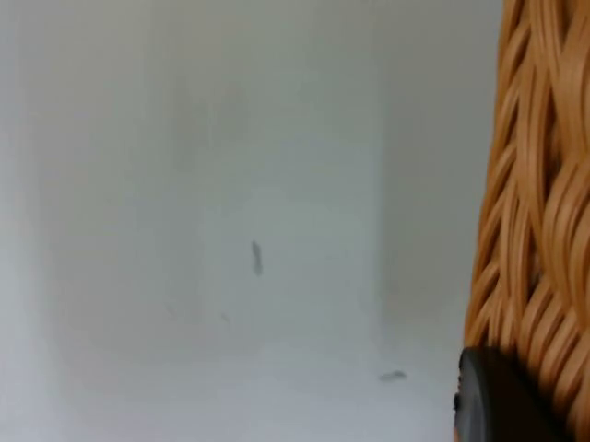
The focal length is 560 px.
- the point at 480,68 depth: 25.0 cm
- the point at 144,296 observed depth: 21.3 cm
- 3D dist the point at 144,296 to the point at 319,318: 7.8 cm
